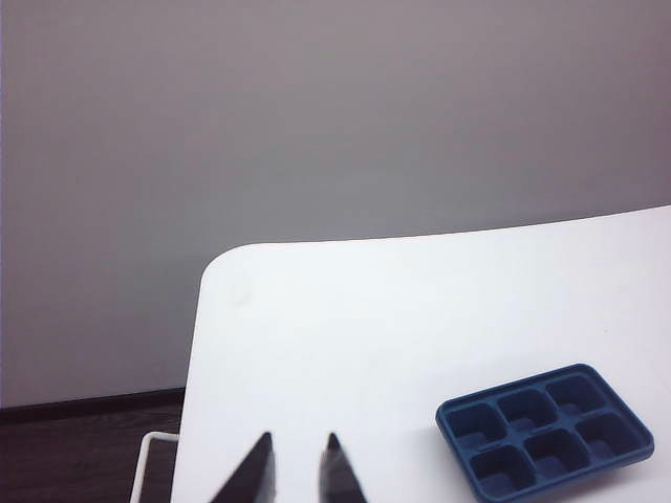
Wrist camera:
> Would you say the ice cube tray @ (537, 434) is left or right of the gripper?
right
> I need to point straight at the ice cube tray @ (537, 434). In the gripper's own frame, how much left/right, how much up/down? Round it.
right: 12cm, down: 15cm
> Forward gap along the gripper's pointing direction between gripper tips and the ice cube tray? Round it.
around 13cm
